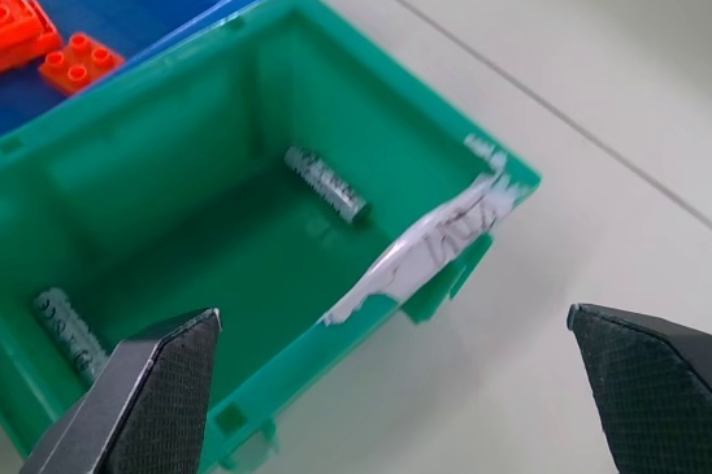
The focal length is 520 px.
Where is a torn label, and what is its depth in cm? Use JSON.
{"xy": [442, 239], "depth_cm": 17.4}
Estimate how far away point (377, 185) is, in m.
0.23
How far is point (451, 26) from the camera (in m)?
0.31
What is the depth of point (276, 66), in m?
0.22
